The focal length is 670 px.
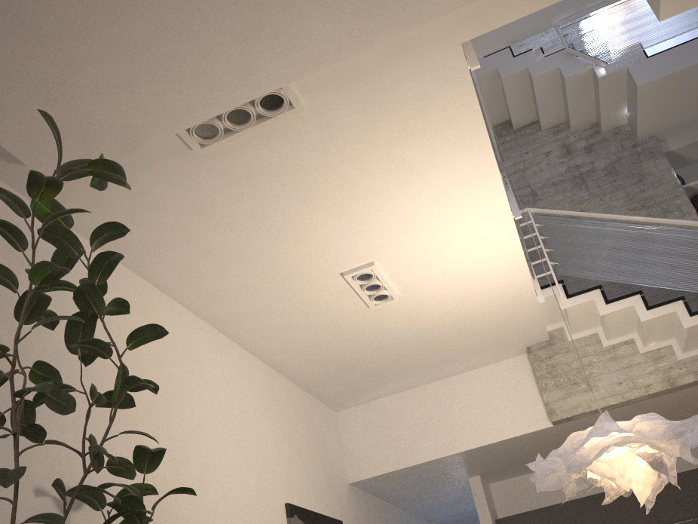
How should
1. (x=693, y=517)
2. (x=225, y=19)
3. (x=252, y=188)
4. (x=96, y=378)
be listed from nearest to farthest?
(x=225, y=19) → (x=96, y=378) → (x=252, y=188) → (x=693, y=517)

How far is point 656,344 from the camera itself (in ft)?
21.0

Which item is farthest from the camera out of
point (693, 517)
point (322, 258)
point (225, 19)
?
point (693, 517)

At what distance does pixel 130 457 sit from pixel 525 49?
713 cm

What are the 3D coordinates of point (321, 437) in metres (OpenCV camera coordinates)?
(-0.28, 1.81, 6.80)

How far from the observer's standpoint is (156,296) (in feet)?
15.4

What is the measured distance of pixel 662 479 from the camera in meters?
3.91

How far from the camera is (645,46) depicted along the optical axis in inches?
270

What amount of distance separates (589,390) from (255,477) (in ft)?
11.1

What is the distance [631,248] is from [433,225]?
236 centimetres

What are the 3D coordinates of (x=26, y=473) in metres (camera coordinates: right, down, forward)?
(-1.49, 0.97, 3.05)

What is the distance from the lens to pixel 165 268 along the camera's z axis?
4.57 meters

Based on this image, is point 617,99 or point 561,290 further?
point 617,99

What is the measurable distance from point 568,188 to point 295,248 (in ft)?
13.5

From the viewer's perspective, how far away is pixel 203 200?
13.3 ft

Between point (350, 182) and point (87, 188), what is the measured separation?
5.02ft

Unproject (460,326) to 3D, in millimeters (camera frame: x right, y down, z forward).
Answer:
(1034, 596, 6171)

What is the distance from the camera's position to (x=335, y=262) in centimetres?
489

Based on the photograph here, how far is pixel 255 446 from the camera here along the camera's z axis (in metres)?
5.32

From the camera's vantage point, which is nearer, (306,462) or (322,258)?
(322,258)

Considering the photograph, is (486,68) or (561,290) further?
(486,68)

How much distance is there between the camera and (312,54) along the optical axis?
10.3 ft

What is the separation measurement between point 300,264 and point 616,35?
451 centimetres
